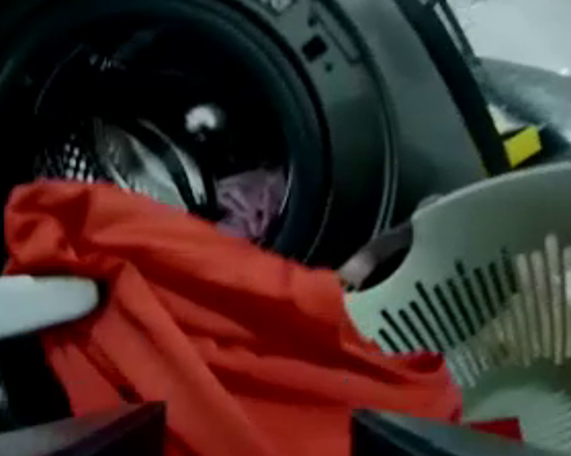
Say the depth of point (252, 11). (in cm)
22.1cm.
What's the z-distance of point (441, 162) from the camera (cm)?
Somewhere near 29.0cm.
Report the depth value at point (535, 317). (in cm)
Looks like 26.1cm.
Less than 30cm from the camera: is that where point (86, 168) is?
nope
